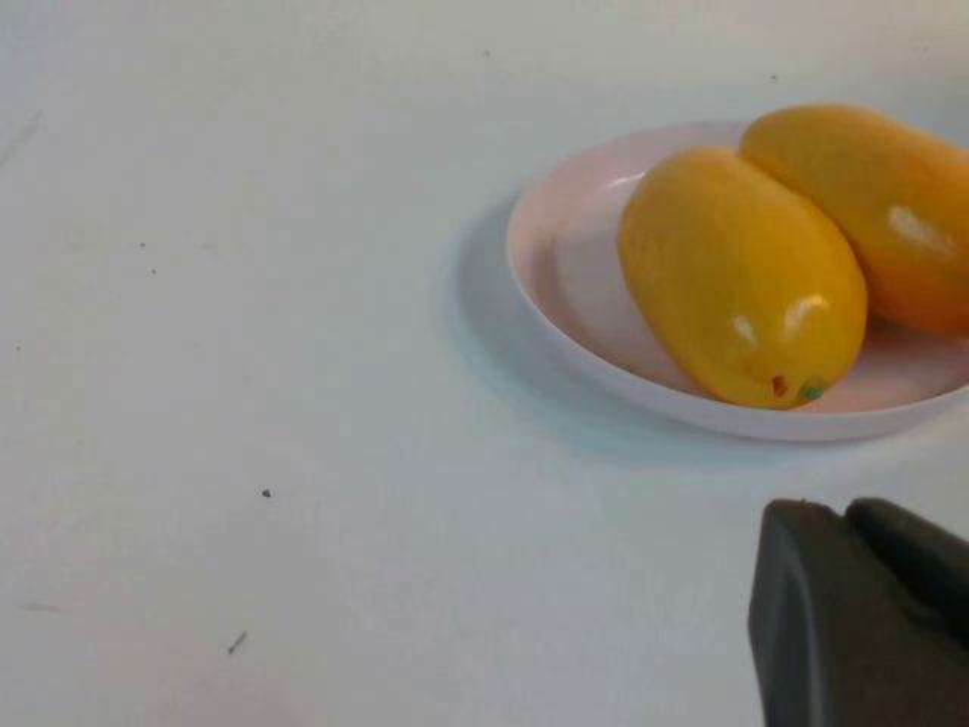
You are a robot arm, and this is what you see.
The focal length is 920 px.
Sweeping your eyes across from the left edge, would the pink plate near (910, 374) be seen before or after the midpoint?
After
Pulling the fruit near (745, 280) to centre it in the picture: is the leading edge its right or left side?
Left
